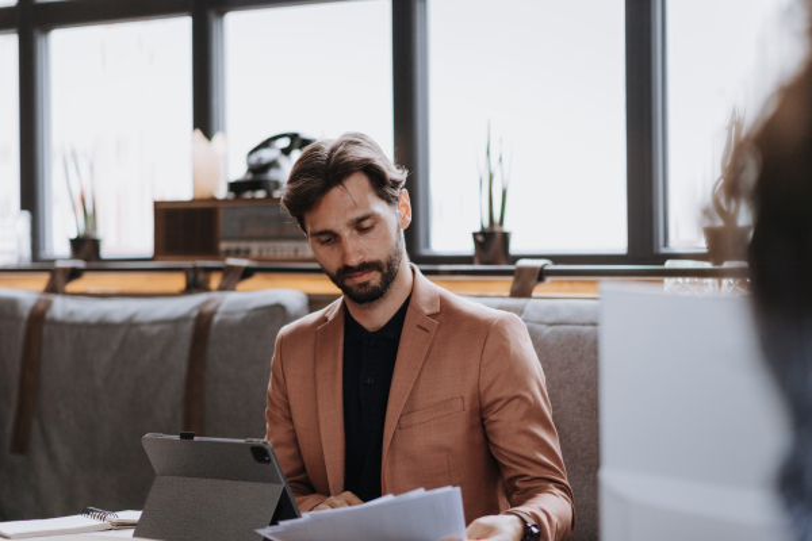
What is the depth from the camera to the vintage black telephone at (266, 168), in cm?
289.2
